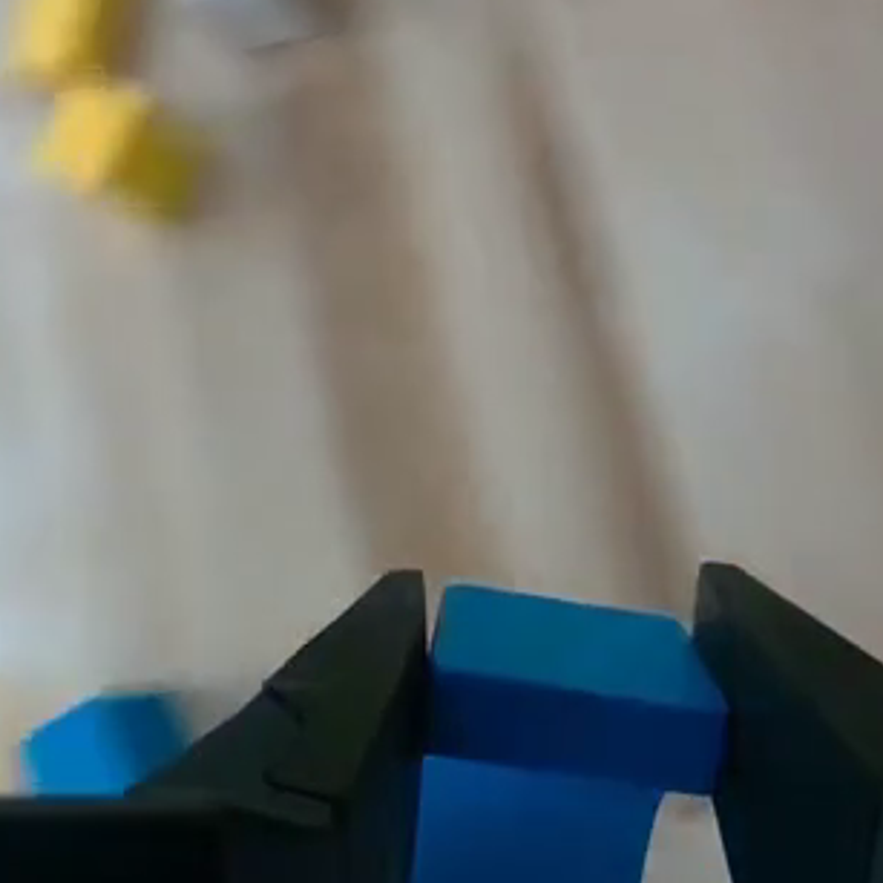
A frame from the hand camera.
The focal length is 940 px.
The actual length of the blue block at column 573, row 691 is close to 27 mm.
